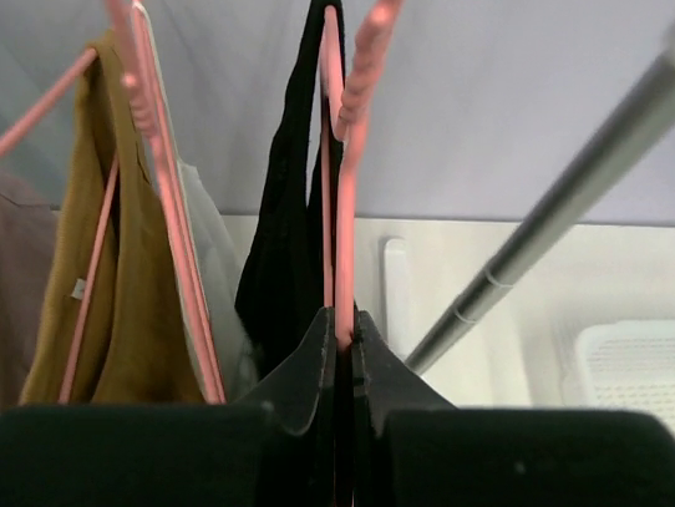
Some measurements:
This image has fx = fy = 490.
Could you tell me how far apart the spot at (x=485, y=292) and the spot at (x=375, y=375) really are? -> Roughly 8.7 inches.
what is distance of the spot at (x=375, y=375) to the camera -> The depth is 3.6 inches.
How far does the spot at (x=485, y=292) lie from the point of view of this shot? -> About 11.7 inches.
